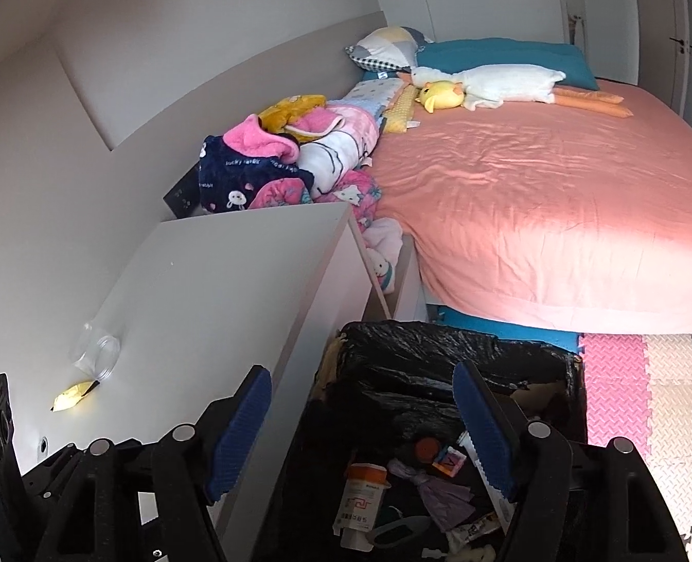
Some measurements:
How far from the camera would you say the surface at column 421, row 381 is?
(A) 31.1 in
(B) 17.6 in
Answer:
(B)
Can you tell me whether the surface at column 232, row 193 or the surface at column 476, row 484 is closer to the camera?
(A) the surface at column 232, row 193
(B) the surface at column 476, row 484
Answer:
(B)
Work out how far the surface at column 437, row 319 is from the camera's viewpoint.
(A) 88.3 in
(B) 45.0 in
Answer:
(B)
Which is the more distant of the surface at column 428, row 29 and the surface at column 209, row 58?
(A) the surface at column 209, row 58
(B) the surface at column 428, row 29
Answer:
(B)
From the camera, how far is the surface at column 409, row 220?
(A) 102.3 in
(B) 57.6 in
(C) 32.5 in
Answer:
(C)
